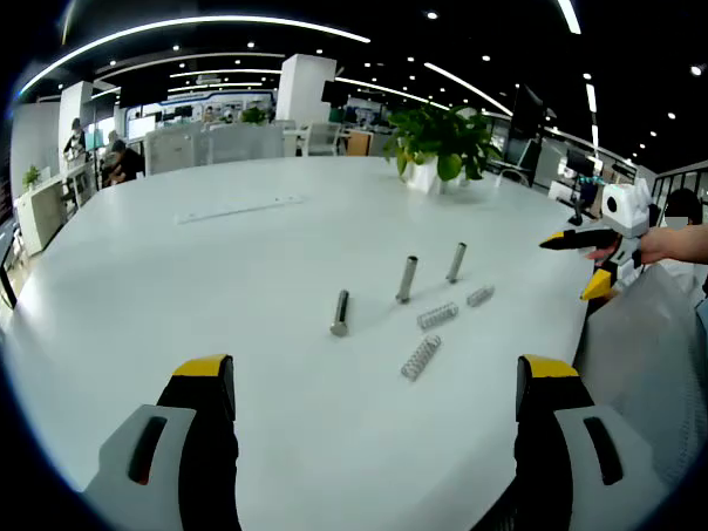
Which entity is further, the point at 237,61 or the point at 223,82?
the point at 223,82

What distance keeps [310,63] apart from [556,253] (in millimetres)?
5533

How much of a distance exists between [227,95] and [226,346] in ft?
22.268

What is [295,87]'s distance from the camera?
157.27 inches

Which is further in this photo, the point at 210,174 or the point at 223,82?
the point at 223,82

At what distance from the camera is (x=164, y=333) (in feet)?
0.638

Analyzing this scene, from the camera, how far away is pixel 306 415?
0.527 feet

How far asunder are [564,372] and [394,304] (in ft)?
0.716

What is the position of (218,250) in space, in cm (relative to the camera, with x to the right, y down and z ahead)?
(-20.5, -2.1, 33.5)

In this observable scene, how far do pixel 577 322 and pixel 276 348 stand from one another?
0.411 metres

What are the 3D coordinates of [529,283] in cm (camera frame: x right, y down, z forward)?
(29.4, 3.4, 34.3)

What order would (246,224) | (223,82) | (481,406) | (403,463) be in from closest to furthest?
(403,463)
(481,406)
(246,224)
(223,82)

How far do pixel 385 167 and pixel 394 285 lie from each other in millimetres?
866

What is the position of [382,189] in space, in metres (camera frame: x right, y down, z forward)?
(0.083, -0.223, 0.698)

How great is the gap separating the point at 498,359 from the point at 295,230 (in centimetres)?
35.9

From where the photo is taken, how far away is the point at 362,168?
37.70 inches

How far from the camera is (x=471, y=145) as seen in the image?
23.42 inches

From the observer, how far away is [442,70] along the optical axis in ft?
12.758

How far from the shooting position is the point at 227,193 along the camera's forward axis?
55.1 cm

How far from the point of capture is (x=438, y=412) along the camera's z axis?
168mm

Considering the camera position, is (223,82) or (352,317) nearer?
(352,317)

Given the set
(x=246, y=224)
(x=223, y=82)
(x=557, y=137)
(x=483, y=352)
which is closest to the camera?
(x=483, y=352)

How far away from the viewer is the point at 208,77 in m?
4.147
